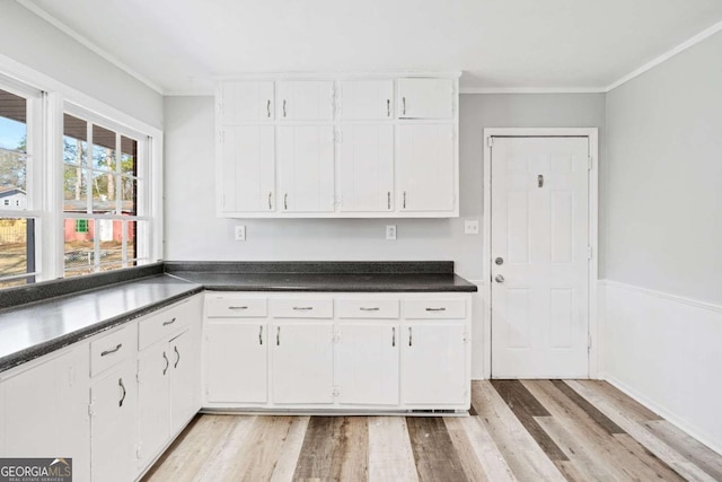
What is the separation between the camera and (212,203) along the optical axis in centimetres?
330

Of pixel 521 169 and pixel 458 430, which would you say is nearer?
pixel 458 430

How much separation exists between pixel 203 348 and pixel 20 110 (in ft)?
5.46

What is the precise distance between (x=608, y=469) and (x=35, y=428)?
255 centimetres

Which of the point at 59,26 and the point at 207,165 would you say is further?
the point at 207,165

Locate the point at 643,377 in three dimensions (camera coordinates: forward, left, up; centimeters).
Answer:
(283, -200, -97)

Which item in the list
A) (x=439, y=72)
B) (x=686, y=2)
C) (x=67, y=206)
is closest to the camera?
(x=686, y=2)

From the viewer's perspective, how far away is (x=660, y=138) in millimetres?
2693

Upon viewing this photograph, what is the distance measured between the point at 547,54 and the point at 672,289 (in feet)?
5.67

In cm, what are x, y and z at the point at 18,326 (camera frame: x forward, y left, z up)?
(157, 134, -34)

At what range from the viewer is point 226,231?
330 cm

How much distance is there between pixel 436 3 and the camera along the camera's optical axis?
2.03m

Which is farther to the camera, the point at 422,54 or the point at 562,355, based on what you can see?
the point at 562,355

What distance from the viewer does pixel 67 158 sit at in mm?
2402

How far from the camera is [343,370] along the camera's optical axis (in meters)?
2.61

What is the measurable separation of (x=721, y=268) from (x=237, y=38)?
3.08 m

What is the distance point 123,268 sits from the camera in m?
2.90

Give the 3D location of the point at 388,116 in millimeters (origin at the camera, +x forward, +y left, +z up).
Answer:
(2914, -201, 903)

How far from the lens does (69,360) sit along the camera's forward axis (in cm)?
149

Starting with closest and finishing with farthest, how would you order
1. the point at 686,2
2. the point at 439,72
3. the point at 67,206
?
the point at 686,2
the point at 67,206
the point at 439,72

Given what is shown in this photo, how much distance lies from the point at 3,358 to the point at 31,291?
1.03 meters

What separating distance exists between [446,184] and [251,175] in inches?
56.6

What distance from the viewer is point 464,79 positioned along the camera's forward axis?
3055 mm
